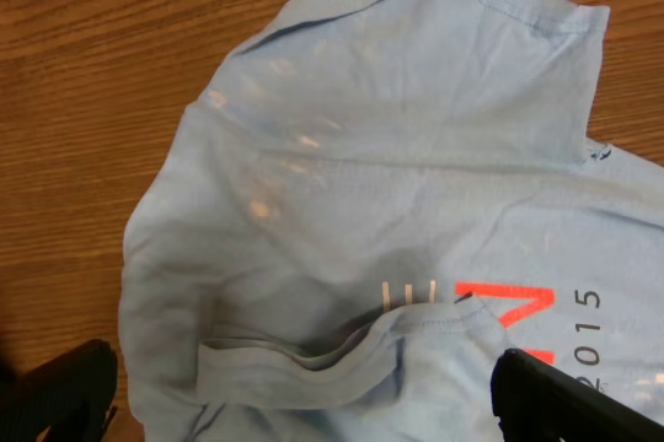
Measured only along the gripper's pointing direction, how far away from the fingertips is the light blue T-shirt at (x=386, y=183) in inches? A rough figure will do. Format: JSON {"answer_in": 6}
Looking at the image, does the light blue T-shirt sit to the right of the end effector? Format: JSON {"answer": true}
